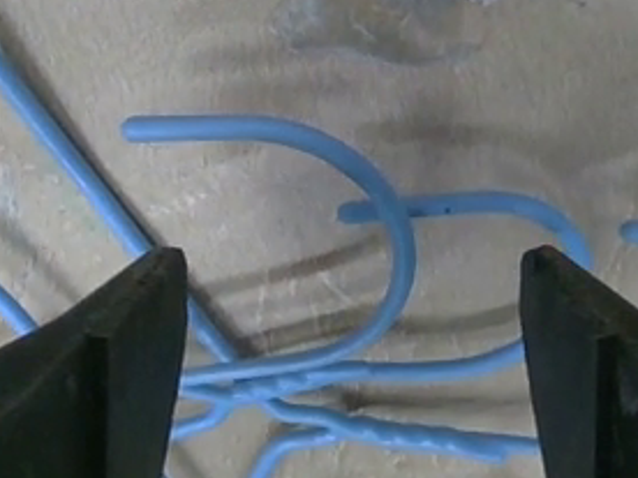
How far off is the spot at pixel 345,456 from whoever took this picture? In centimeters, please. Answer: 20.9 centimeters
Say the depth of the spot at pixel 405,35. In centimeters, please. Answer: 14.9 centimeters
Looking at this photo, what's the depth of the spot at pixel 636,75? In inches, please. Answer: 5.9 inches
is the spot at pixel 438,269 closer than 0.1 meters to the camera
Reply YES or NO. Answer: NO
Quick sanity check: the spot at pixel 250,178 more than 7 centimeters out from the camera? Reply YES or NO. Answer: YES
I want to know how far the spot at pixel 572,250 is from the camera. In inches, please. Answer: 6.7 inches
